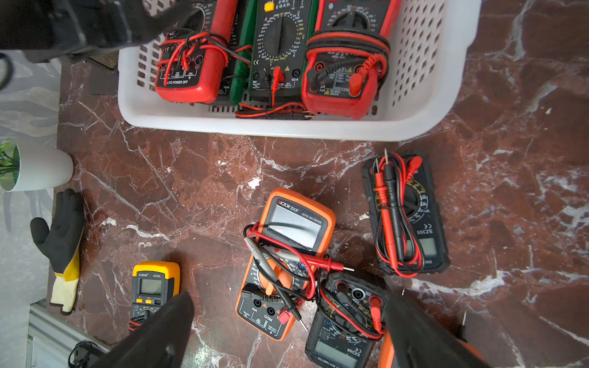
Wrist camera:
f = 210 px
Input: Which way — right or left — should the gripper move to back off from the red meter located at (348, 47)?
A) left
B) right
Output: A
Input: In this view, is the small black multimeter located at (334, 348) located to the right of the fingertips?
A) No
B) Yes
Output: B
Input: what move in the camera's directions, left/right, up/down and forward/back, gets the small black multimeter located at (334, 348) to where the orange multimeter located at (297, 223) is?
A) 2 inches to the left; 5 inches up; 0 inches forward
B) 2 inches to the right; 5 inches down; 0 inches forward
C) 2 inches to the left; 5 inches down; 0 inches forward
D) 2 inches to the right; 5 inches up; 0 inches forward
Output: A
